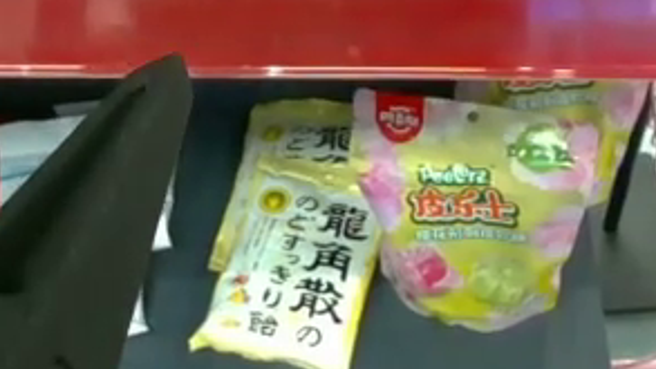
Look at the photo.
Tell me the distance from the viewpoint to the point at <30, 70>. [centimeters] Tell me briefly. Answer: The range from the camera to the point at <30, 70> is 28.3 centimeters.
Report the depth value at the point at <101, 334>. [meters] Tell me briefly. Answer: The camera sees the point at <101, 334> at a depth of 0.093 meters.
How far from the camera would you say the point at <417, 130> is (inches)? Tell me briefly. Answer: The point at <417, 130> is at a depth of 20.2 inches.
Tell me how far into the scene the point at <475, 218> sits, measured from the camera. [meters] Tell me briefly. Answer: The point at <475, 218> has a depth from the camera of 0.525 meters.
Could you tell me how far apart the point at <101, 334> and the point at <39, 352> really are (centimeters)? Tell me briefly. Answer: The Euclidean distance from the point at <101, 334> to the point at <39, 352> measures 1.4 centimeters.
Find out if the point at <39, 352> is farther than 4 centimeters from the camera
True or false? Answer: true
